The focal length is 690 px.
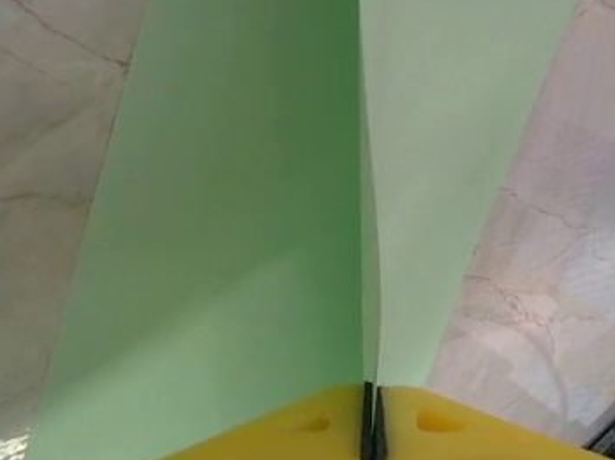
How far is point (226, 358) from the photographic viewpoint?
0.397ft

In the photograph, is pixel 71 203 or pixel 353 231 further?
pixel 353 231

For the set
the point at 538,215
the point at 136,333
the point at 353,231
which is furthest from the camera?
the point at 538,215

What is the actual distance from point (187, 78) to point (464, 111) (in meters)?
0.068

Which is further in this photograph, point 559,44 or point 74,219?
point 559,44

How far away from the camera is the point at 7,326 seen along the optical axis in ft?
0.287

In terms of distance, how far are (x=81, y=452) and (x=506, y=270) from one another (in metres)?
0.123

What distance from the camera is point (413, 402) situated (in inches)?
3.30

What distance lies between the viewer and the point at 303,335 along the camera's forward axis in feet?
0.440

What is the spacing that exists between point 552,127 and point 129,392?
0.118 m

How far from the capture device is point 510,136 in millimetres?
156

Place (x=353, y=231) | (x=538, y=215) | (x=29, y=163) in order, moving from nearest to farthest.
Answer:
(x=29, y=163)
(x=353, y=231)
(x=538, y=215)

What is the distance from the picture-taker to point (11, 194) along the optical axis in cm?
7.9

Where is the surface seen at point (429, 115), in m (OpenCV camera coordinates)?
(0.023, -0.022, 0.128)

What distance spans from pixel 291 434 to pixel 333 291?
0.058 m

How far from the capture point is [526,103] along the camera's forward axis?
15.3 cm

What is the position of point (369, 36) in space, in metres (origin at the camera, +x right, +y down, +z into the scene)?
(0.010, -0.031, 0.107)

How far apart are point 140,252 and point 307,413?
0.032 metres

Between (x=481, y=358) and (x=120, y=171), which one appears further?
(x=481, y=358)

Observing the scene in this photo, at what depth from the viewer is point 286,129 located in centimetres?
10.4

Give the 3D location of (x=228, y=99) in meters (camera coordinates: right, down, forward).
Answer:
(-0.011, -0.018, 0.093)

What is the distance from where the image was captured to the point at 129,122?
0.085 metres

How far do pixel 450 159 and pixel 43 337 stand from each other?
0.279 ft
